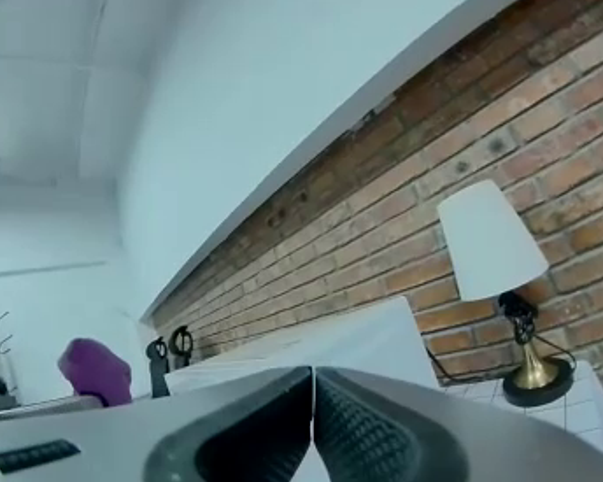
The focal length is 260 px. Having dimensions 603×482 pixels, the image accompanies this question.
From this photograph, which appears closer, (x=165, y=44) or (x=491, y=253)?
(x=491, y=253)

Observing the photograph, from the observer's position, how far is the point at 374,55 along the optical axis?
47.3cm

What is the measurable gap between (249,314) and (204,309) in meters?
0.510

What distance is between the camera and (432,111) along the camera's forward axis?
0.534 metres

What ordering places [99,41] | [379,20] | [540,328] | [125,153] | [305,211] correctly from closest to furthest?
1. [540,328]
2. [379,20]
3. [305,211]
4. [99,41]
5. [125,153]

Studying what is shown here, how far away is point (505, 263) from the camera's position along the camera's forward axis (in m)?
0.333

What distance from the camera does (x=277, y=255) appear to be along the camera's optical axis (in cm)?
96.3

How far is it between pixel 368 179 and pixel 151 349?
2126 mm

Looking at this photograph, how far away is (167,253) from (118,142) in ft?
5.414

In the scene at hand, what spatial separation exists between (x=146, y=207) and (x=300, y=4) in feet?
5.461

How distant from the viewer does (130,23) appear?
1302mm

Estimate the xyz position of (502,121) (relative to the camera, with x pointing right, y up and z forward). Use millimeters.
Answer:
(406, 243, 431)

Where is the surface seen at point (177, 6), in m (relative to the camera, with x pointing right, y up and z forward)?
(-0.826, 1.543, 1.316)

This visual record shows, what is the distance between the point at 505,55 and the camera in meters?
0.397

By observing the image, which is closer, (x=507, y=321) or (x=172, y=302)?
(x=507, y=321)

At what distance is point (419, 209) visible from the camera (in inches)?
22.96

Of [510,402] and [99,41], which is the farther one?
[99,41]

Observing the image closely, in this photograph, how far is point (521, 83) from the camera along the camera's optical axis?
38.9 centimetres

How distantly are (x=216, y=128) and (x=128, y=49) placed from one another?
4.635 feet

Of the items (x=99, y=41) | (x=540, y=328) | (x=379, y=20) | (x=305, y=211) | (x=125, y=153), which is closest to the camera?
(x=540, y=328)

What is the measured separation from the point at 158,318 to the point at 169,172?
1647mm

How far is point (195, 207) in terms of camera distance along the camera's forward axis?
113.3 cm

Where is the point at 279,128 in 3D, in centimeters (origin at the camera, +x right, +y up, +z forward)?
(-6.2, 31.0, 69.8)
